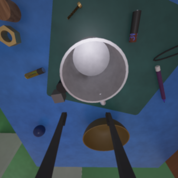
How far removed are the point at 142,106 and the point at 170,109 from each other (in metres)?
0.103

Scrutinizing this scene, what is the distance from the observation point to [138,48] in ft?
0.665

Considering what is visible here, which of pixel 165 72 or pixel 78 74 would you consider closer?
pixel 78 74

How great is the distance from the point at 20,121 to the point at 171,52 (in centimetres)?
49.5

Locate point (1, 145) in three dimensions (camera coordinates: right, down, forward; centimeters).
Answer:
(-161.3, 104.6, 164.9)

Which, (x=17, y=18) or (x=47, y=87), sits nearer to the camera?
(x=17, y=18)

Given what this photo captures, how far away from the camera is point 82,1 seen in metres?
0.161

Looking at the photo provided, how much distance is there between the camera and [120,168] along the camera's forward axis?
0.078 m

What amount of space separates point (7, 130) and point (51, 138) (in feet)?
7.131

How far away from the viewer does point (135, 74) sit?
235mm

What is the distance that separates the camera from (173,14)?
0.566 ft

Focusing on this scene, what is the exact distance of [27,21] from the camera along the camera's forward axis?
6.95 inches

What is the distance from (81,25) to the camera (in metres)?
0.179

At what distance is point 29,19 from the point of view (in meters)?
0.175

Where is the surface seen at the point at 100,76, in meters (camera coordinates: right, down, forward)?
(0.028, -0.029, 0.212)

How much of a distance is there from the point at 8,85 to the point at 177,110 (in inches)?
20.94

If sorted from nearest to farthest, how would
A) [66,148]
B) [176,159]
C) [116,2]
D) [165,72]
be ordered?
[116,2]
[165,72]
[66,148]
[176,159]

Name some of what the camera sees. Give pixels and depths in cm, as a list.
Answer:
- bowl (103,135): 35.5 cm
- cylinder (5,10): 14.6 cm
- battery (35,73): 21.7 cm
- nut (5,37): 18.3 cm
- bolt (74,10): 16.2 cm
- block (58,96): 23.4 cm
